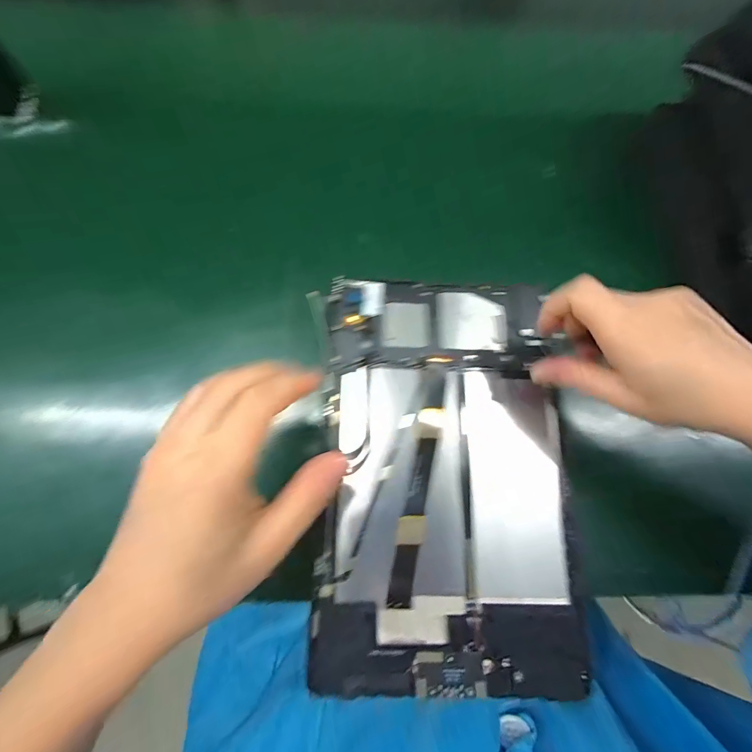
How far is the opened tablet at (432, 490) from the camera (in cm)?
22.8
